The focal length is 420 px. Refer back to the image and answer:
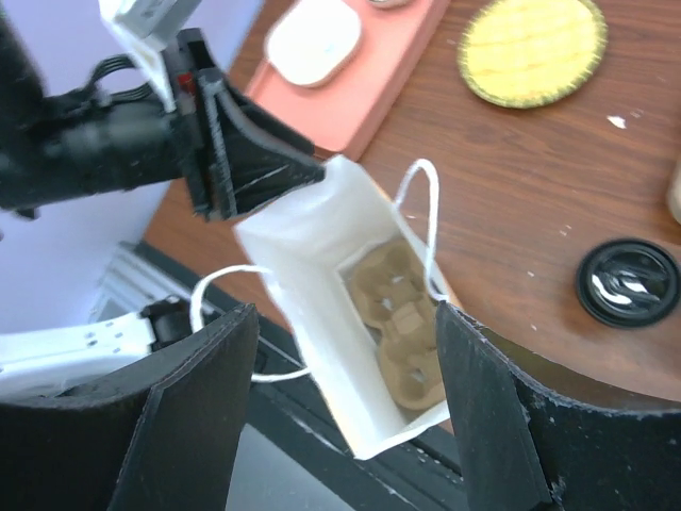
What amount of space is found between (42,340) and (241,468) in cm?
31.8

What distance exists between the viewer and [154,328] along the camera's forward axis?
531mm

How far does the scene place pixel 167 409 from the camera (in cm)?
7.8

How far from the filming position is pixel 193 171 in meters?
0.260

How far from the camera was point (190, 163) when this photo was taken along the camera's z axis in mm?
256

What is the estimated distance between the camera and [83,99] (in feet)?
0.796

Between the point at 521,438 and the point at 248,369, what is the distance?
0.299 feet

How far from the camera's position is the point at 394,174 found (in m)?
0.612

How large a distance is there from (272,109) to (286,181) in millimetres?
437

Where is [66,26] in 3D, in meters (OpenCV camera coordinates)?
(-0.389, -0.324, 0.569)

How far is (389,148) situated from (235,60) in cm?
37.8

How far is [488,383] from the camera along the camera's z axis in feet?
0.307

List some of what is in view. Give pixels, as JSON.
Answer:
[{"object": "moulded pulp carrier", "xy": [399, 319]}]

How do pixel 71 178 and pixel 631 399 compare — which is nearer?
pixel 631 399

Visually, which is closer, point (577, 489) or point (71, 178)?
point (577, 489)

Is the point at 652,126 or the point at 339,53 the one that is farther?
the point at 339,53

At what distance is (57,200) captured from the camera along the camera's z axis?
255 mm

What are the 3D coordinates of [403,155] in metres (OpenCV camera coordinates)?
(0.080, -0.155, 0.611)
